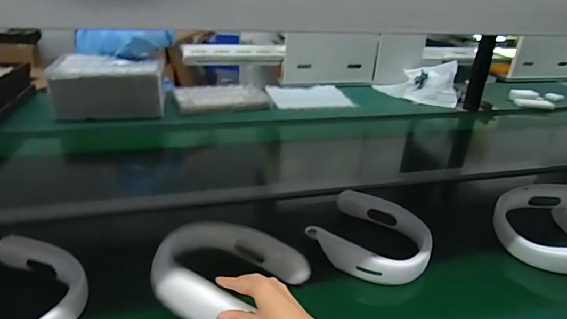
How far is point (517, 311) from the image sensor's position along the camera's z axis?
2.437 feet

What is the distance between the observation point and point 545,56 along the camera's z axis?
189.6 centimetres

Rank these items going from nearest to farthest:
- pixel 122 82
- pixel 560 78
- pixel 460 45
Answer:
pixel 122 82, pixel 560 78, pixel 460 45

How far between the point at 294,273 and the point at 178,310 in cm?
18.2

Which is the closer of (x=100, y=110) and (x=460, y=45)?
(x=100, y=110)

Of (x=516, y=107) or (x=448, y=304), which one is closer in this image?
(x=448, y=304)

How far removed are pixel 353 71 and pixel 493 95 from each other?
59.6cm

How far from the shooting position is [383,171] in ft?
6.350

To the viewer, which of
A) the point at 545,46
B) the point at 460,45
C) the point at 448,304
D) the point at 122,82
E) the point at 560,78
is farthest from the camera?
the point at 460,45

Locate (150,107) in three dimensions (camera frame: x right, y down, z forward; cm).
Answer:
(-42.0, -16.4, 122.3)

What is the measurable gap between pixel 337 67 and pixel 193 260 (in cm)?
119.9

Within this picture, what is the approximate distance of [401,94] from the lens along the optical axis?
5.343 ft

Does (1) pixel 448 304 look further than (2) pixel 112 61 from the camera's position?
No

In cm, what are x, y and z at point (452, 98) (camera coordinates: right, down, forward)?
(65.7, -23.5, 150.8)

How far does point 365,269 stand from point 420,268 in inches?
3.84

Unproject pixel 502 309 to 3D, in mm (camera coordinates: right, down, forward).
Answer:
(437, 299, 772)

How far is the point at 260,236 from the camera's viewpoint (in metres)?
0.625

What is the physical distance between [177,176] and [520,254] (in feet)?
4.061

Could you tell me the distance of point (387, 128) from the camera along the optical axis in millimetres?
1765

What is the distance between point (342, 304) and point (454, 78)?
4.139ft

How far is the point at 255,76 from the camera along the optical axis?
2.259 m

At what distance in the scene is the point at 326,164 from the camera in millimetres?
1990

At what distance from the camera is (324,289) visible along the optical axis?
2.349 ft
